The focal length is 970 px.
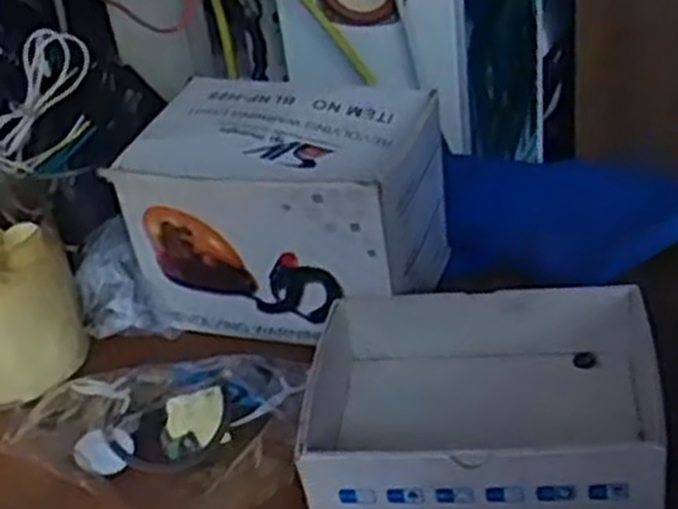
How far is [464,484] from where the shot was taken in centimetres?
53.3

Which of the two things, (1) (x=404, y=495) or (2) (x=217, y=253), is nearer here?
(1) (x=404, y=495)

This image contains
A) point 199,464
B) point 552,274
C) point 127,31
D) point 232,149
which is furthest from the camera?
point 127,31

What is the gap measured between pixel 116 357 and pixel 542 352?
31.6cm

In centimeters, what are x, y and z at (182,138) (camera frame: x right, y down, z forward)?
(-11.2, -8.3, 69.2)

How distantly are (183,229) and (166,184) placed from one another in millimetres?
40

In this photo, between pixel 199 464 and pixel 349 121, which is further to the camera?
pixel 349 121

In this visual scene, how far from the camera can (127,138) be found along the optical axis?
706 mm

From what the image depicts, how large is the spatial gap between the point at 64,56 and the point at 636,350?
43.9cm

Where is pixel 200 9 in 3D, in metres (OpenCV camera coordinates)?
(-0.120, -0.212, 0.843)

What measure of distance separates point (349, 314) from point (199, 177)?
0.449 feet

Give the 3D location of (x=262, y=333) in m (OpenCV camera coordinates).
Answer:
(-0.057, 0.059, 0.715)

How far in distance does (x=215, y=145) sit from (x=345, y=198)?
0.12m

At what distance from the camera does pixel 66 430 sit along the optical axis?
61.6 centimetres

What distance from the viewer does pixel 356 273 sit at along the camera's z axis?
651 millimetres

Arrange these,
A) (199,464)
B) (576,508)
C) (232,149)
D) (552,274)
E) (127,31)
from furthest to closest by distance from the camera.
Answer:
(127,31), (552,274), (232,149), (199,464), (576,508)

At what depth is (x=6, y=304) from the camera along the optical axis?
0.66 metres

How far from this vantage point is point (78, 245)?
756mm

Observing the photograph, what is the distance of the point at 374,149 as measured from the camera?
677 mm

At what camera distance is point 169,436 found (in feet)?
2.04

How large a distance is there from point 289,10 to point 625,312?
15.51 inches

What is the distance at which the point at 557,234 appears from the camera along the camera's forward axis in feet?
2.50

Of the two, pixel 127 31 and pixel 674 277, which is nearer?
pixel 674 277
